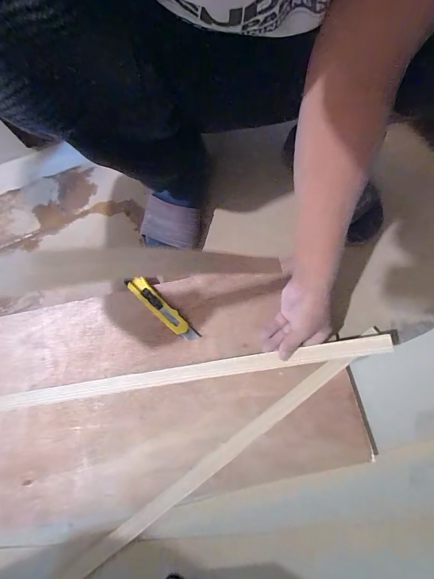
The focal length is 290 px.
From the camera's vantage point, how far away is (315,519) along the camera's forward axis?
0.43 m

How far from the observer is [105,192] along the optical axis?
1.903 ft

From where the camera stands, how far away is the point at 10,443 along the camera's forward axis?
454mm

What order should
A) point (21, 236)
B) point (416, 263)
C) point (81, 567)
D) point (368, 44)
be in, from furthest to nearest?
1. point (21, 236)
2. point (416, 263)
3. point (81, 567)
4. point (368, 44)

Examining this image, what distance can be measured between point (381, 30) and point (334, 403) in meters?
0.44

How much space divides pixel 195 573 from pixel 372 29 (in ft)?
2.16

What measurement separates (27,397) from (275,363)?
0.40 meters

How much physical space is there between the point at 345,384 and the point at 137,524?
365 millimetres

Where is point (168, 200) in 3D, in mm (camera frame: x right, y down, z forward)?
(-83, -153, 494)

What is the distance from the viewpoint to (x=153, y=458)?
42.9cm

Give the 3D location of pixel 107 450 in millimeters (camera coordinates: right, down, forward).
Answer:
(-166, 245, 437)

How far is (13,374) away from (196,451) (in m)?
0.33

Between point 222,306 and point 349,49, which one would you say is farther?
point 222,306

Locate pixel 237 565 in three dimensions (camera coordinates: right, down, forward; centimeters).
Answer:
(3.0, 40.1, 41.8)

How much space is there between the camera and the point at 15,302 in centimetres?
50.4

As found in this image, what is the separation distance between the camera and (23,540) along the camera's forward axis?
428 millimetres

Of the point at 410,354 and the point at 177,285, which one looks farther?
the point at 410,354

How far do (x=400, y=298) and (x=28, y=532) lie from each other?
694 mm

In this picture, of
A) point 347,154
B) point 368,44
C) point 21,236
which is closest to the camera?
point 368,44

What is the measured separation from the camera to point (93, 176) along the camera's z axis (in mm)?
586

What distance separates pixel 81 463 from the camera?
0.44m

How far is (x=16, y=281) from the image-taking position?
521 millimetres

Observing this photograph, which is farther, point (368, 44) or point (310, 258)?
point (310, 258)
